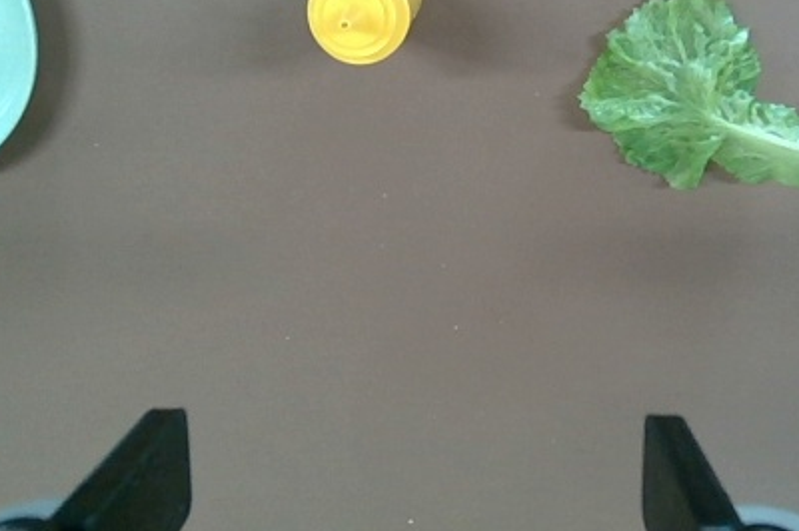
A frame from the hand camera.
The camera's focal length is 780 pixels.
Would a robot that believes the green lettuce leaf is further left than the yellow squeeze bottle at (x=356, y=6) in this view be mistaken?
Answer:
Yes
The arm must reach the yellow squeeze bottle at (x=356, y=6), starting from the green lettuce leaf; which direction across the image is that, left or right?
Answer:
Left
